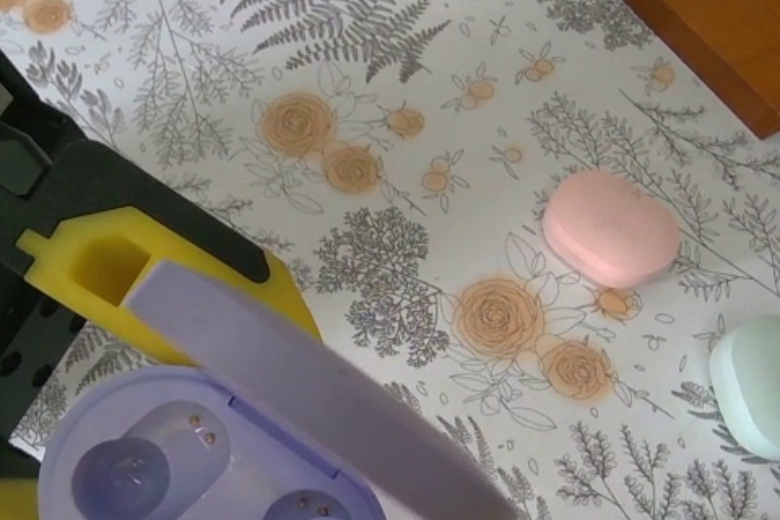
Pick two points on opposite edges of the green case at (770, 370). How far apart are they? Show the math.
Real size ≈ 5.8 cm
Endpoints: (770, 316), (770, 459)
Size in pixels = 459 - 316 = 143 px
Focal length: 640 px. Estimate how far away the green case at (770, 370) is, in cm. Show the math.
Distance = focal length · real size / size in pixels = 640 · 5.8 / 143 = 26.0 cm
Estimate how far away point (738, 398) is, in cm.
25.5
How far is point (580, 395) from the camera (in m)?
0.282
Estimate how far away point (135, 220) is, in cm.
10.3
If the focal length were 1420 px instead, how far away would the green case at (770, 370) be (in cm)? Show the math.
Distance = focal length · real size / size in pixels = 1420 · 5.8 / 143 = 57.6 cm
